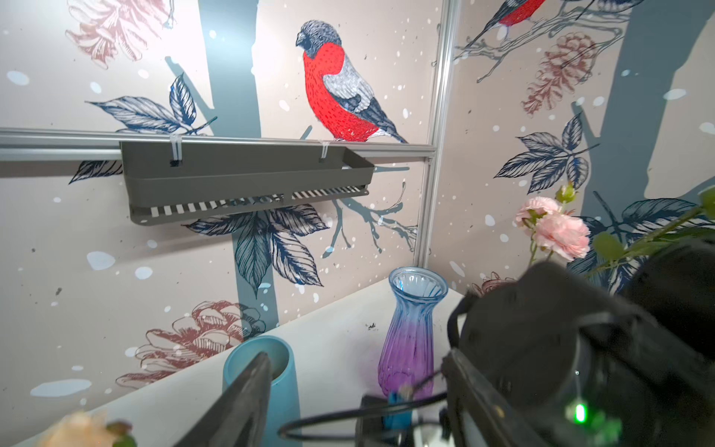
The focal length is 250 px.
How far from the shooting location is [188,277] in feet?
1.646

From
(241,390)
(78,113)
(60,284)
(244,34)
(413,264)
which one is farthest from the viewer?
(413,264)

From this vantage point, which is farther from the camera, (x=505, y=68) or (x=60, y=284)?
(x=505, y=68)

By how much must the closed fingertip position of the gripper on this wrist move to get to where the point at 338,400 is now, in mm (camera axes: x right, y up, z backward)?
(-32, -264, -369)

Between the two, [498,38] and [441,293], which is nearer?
[441,293]

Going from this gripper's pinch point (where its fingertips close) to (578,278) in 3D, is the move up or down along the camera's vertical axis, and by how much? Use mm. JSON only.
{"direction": "up", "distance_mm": 26}

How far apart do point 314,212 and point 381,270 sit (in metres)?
0.346

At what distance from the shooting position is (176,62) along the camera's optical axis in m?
0.419

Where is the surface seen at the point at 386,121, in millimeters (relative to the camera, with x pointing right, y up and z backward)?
(91, 265, -740)

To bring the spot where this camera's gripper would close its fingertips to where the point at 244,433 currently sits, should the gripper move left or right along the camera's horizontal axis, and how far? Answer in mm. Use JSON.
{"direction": "left", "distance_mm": 32}

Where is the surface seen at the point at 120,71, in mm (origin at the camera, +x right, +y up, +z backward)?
(-356, 207, -380)

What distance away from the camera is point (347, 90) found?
2.097 ft

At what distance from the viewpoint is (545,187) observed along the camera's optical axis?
2.100ft

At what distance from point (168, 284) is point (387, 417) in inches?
19.58

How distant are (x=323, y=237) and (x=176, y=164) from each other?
37.7cm

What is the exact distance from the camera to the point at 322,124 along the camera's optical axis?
2.025 ft

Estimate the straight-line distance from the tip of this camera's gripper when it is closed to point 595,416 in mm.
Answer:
90

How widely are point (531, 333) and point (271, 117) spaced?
0.558 meters

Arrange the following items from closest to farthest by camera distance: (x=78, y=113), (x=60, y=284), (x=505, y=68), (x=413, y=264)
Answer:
(x=78, y=113) → (x=60, y=284) → (x=505, y=68) → (x=413, y=264)

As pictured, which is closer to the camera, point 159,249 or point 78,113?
point 78,113

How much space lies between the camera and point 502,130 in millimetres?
701

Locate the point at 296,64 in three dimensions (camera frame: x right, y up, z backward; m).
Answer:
(-0.129, 0.312, -0.546)

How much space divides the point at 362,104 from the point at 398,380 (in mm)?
604

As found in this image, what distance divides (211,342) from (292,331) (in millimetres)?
175

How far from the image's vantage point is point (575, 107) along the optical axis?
0.571 metres

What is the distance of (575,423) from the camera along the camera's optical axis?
9.2 cm

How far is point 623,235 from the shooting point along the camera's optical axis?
1.789ft
